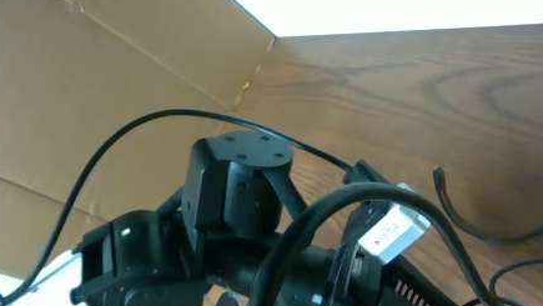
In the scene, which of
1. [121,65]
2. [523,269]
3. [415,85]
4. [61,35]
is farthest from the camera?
[121,65]

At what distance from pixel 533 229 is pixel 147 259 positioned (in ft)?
1.260

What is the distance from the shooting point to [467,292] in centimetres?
43.8

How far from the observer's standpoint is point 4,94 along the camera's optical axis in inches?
30.10

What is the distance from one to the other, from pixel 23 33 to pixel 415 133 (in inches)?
28.81

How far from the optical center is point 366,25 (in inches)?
30.23

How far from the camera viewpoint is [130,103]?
89.2cm

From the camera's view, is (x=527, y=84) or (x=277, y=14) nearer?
(x=527, y=84)

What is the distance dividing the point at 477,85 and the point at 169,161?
0.675 meters

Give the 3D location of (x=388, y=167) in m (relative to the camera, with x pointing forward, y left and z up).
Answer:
(0.593, -0.166, -0.022)

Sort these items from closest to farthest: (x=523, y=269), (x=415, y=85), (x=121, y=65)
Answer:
(x=523, y=269) → (x=415, y=85) → (x=121, y=65)

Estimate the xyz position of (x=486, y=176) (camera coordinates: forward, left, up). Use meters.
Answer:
(0.487, -0.248, -0.028)

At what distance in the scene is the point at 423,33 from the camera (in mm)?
676

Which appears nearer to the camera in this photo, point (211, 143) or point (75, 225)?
point (211, 143)

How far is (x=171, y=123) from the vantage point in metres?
0.954

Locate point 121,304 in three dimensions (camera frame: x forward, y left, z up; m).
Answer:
(0.259, 0.100, -0.101)

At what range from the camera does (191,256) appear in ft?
0.929

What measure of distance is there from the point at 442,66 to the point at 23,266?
3.043 feet

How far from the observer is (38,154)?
82.0 centimetres

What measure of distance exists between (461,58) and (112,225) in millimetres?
522

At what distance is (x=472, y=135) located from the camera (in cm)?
52.6

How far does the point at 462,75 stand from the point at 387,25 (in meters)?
0.196

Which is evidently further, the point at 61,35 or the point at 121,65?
the point at 121,65
